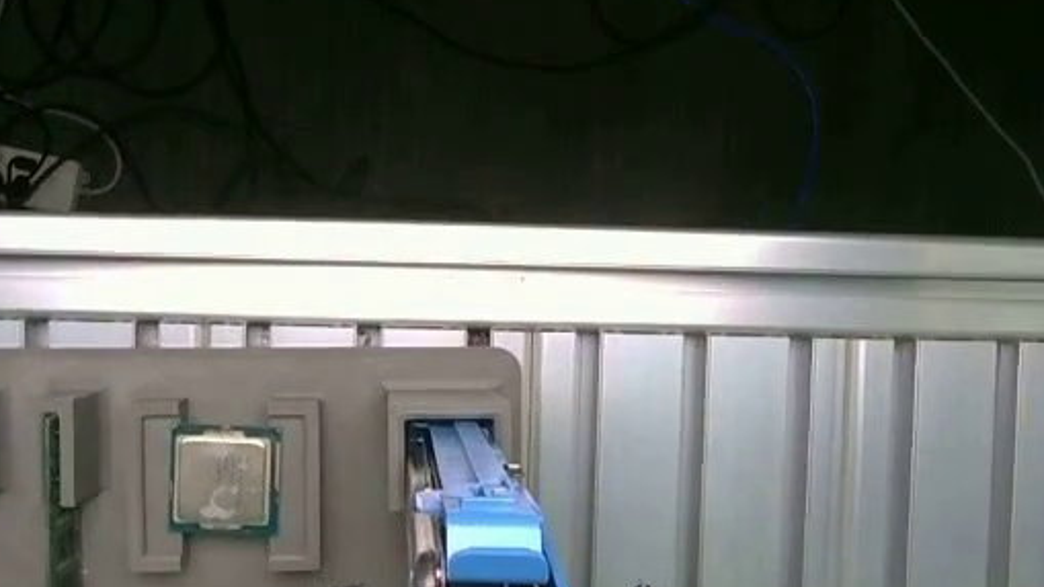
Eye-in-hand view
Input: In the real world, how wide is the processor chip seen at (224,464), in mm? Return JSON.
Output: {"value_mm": 34}
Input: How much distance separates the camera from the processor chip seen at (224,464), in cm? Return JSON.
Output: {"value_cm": 27.0}
